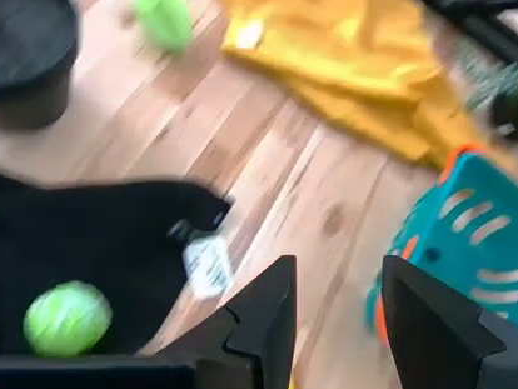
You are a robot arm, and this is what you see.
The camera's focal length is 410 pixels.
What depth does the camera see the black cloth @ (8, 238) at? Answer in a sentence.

The z-distance from the camera to the black cloth is 12 inches.

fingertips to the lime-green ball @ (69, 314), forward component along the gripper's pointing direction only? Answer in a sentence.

In the pointing direction, the distance still to close between the jaws and the lime-green ball @ (69, 314) is 6 inches.

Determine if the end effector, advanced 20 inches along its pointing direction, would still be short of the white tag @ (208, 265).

no

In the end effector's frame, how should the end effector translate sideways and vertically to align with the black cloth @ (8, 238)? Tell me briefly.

Move 9 inches left and 3 inches down.

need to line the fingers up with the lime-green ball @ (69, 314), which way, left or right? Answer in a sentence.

The side of the gripper that the lime-green ball @ (69, 314) is on is the left.

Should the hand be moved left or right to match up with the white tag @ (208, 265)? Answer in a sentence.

With the gripper as reference, the white tag @ (208, 265) sits to the left.

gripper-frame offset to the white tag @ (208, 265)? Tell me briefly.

It's 4 inches left, 5 inches down and 9 inches forward.

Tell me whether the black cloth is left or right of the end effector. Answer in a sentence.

Compared with the jaws, the black cloth is off to the left.

